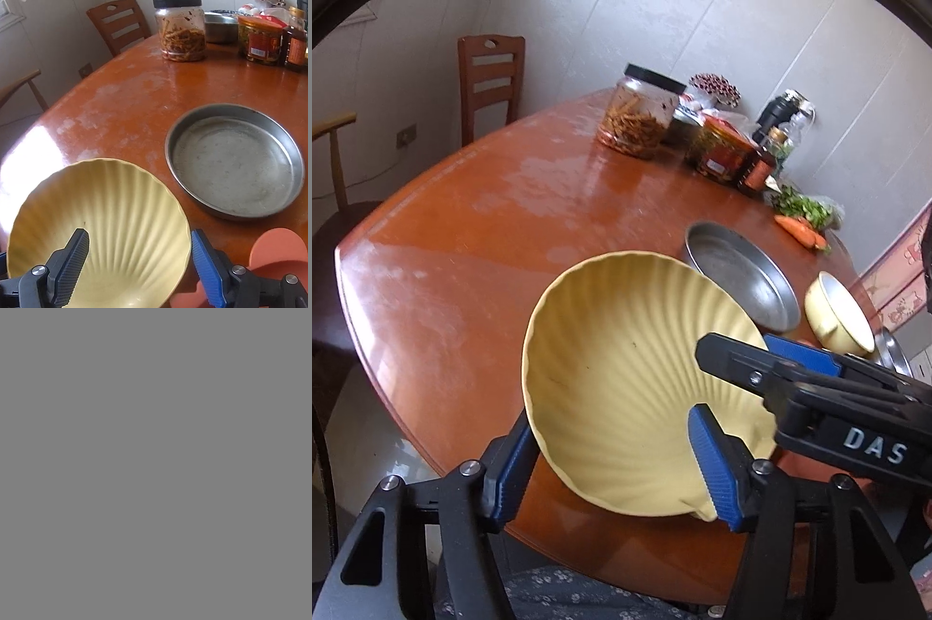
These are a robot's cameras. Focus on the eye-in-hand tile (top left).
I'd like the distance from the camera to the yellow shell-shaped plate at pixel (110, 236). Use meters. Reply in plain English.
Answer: The distance from the camera to the yellow shell-shaped plate at pixel (110, 236) is 0.14 m.
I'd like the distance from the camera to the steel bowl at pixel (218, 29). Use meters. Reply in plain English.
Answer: The distance from the camera to the steel bowl at pixel (218, 29) is 0.38 m.
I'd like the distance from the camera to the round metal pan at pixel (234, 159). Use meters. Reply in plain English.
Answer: The distance from the camera to the round metal pan at pixel (234, 159) is 0.18 m.
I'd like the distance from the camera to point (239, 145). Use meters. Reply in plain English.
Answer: The distance from the camera to point (239, 145) is 0.19 m.
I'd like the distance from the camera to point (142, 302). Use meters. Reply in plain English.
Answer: The distance from the camera to point (142, 302) is 0.10 m.
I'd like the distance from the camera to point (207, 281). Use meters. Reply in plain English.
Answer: The distance from the camera to point (207, 281) is 0.08 m.
